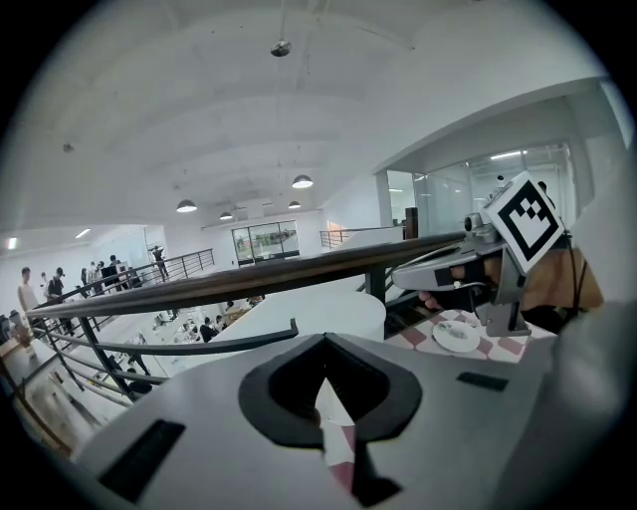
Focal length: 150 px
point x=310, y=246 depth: 6.38 m.
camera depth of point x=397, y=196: 3.60 m.
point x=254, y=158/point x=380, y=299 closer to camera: Point x=380, y=299.
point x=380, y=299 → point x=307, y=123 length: 3.71 m.
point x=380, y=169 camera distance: 2.71 m.
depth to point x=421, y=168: 2.88 m.
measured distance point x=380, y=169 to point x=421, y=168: 1.23 m.
